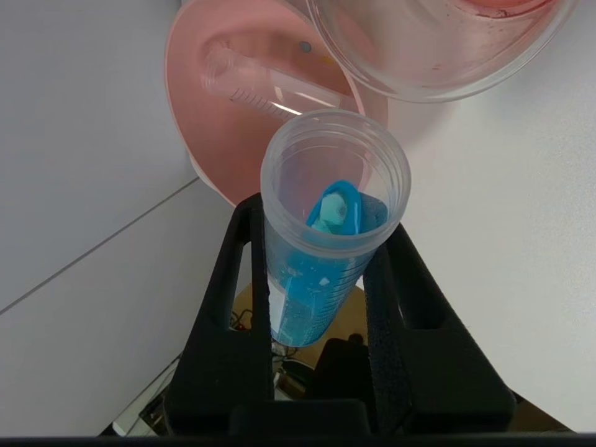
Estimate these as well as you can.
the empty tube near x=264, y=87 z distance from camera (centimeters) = 26
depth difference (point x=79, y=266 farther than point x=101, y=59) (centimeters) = 9
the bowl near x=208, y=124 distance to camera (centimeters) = 29
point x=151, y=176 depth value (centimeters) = 39
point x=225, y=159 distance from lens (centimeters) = 29
